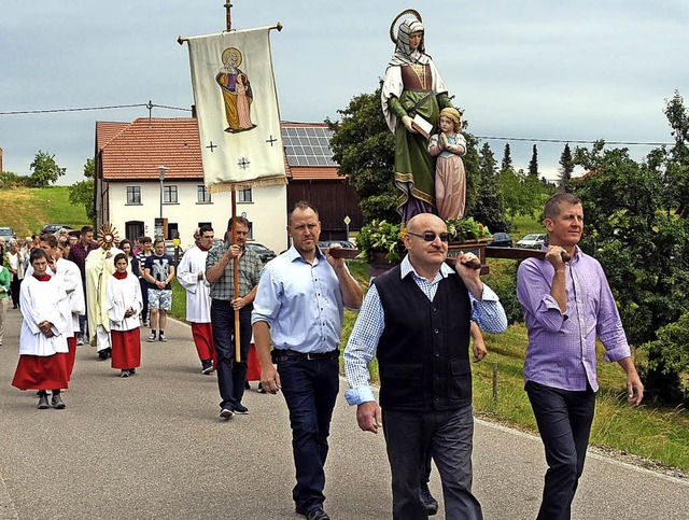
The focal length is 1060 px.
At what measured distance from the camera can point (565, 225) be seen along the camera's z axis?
584 cm

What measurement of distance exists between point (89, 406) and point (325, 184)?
65.6 m

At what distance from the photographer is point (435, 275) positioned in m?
5.40

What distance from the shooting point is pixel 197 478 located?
25.3 ft

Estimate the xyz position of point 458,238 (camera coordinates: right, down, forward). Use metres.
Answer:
(0.78, -0.15, 7.26)

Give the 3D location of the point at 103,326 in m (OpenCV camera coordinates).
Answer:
(-3.63, 1.01, 15.97)

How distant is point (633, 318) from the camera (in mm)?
25859

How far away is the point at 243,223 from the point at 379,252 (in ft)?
11.8

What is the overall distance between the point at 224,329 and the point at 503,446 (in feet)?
10.6

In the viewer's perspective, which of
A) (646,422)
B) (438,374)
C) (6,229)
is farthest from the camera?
(6,229)

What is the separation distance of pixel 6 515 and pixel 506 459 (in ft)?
12.4

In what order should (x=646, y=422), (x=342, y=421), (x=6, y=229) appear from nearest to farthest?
(x=342, y=421) < (x=646, y=422) < (x=6, y=229)

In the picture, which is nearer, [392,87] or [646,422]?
[392,87]

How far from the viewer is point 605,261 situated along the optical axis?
87.4ft

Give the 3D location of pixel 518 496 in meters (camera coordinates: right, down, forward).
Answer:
(1.17, 1.59, 7.12)

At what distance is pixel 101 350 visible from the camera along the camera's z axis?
15.8 meters

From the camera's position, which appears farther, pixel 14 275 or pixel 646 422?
pixel 14 275

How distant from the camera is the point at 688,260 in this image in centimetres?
2725

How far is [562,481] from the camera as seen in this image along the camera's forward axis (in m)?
5.64

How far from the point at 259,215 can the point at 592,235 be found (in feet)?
148

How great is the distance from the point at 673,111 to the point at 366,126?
74.9ft

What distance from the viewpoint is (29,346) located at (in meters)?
11.5
